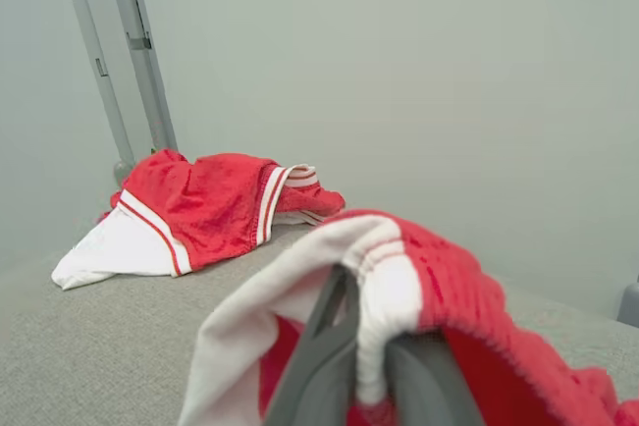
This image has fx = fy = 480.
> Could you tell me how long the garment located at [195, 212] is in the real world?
0.249 metres.
